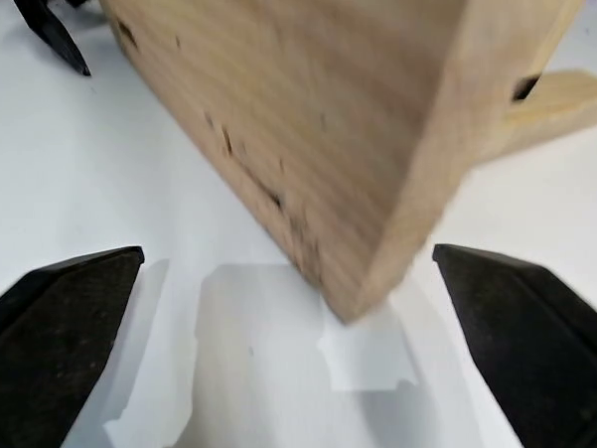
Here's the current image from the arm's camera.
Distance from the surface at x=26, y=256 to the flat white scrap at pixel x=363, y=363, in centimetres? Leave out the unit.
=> 14.3
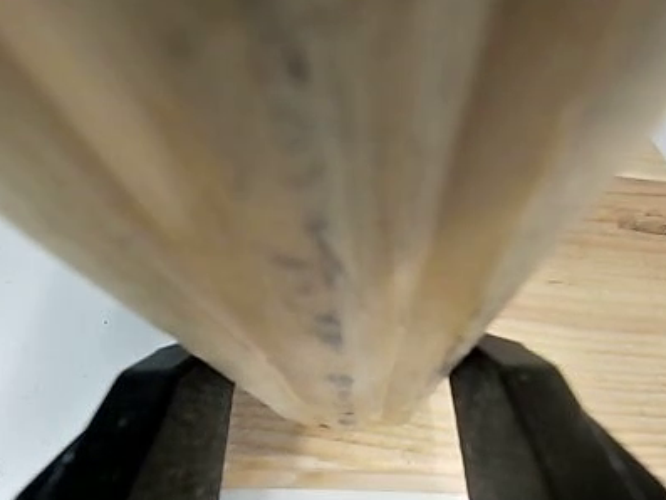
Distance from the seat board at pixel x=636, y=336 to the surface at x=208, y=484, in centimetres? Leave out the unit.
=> 13.9
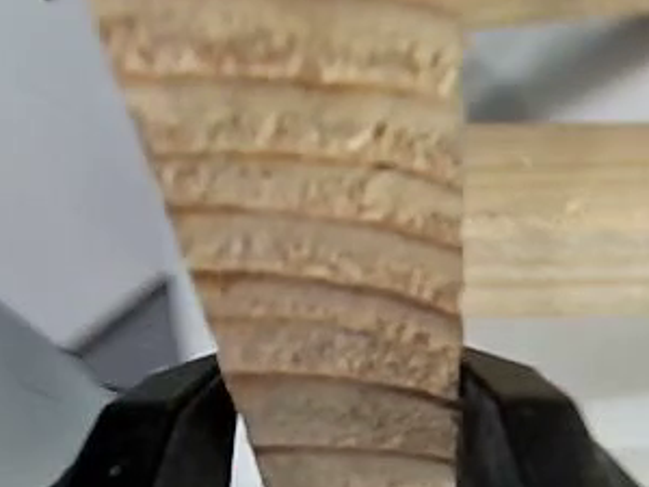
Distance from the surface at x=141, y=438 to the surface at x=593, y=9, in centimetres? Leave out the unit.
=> 25.8
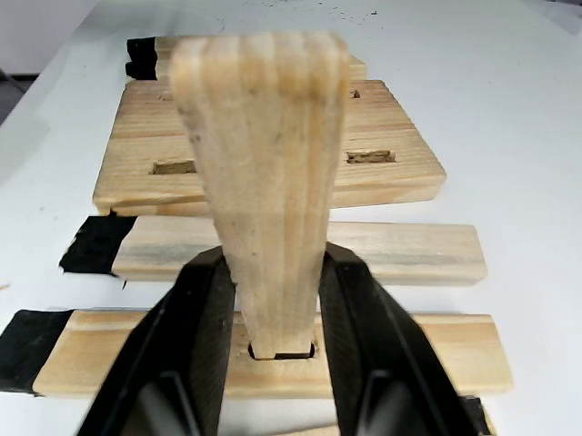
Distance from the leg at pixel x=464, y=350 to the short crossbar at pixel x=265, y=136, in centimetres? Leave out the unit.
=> 13.6
